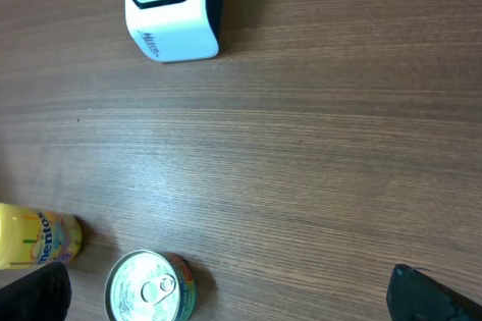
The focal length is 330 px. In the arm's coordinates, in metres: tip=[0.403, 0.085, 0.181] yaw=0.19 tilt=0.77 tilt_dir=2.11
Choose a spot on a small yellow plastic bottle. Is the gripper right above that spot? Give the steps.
Small yellow plastic bottle: at (15, 236)
Going straight down, the gripper lands at: (303, 263)
Gap right in the image ≈ -0.233 m
Gap up in the image ≈ 0.019 m
Image right, in the arm's axes = (cos(yaw), sin(yaw)) = (cos(0.19), sin(0.19)) = (0.982, 0.189)
Image up, in the arm's axes = (-sin(yaw), cos(yaw)) = (-0.189, 0.982)
Move = gap right × image right + gap up × image up = -0.233 × (0.982, 0.189) + 0.019 × (-0.189, 0.982) = (-0.232, -0.025) m
Target = tip + move = (0.403, 0.085) + (-0.232, -0.025) = (0.171, 0.060) m
Length of the move = √((-0.232)² + (-0.025)²) = 0.233 m
Lined up (within 0.02 m)? 0.233 ≥ 0.02, so no
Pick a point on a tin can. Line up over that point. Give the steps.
Tin can: at (149, 282)
Going straight down, the gripper lands at: (303, 263)
Gap right in the image ≈ -0.126 m
Gap up in the image ≈ -0.016 m
Image right, in the arm's axes = (cos(yaw), sin(yaw)) = (cos(0.19), sin(0.19)) = (0.982, 0.189)
Image up, in the arm's axes = (-sin(yaw), cos(yaw)) = (-0.189, 0.982)
Move = gap right × image right + gap up × image up = -0.126 × (0.982, 0.189) + (-0.016) × (-0.189, 0.982) = (-0.121, -0.040) m
Target = tip + move = (0.403, 0.085) + (-0.121, -0.040) = (0.282, 0.045) m
Length of the move = √((-0.121)² + (-0.040)²) = 0.127 m
Already lined up (within 0.02 m)? 0.127 ≥ 0.02, so no
